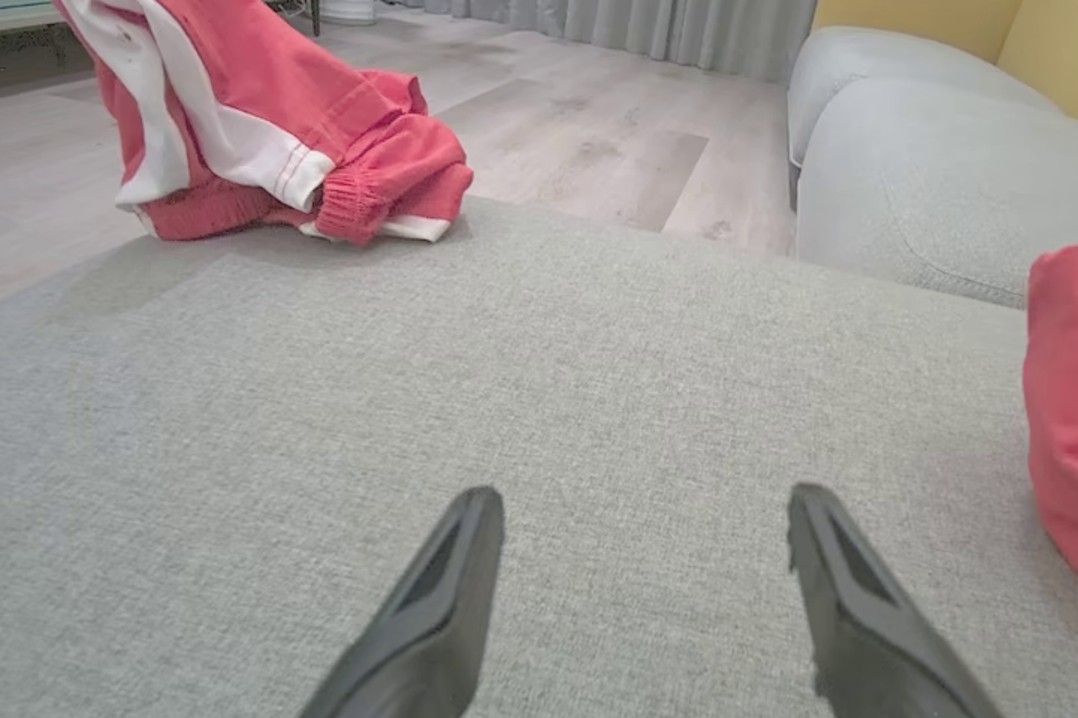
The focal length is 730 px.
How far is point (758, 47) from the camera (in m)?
3.33
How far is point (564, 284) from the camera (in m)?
0.34
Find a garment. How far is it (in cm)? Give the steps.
Location: (272, 138)
Edges: (259, 220), (265, 5)
Apparent span = sqrt((265 - 259)**2 + (220 - 5)**2) = 215 px
Real span ~ 9.9 cm
Depth = focal length * real span / apparent span = 730 * 9.9 / 215 = 33.6 cm
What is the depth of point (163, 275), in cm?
31.7
